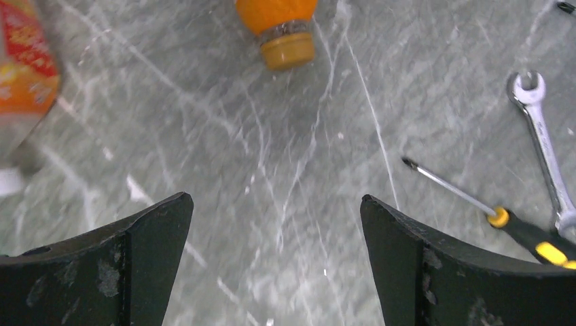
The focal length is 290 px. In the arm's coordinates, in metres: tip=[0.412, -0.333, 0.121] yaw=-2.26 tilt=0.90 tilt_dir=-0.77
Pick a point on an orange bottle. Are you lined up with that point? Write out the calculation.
Orange bottle: at (276, 20)
Going straight down, the gripper lands at: (267, 185)
Error right in the picture ≈ 0.003 m
Error up in the picture ≈ 0.119 m
Picture right, in the arm's axes = (cos(yaw), sin(yaw)) = (cos(-2.26), sin(-2.26)) = (-0.636, -0.772)
Picture up, in the arm's axes = (-sin(yaw), cos(yaw)) = (0.772, -0.636)
Move = error right × picture right + error up × picture up = 0.003 × (-0.636, -0.772) + 0.119 × (0.772, -0.636) = (0.090, -0.078) m
Target = tip + move = (0.412, -0.333) + (0.090, -0.078) = (0.502, -0.411) m
Distance to move = √(0.090² + (-0.078)²) = 0.119 m
Lined up (within 0.02 m)? 0.119 ≥ 0.02, so no
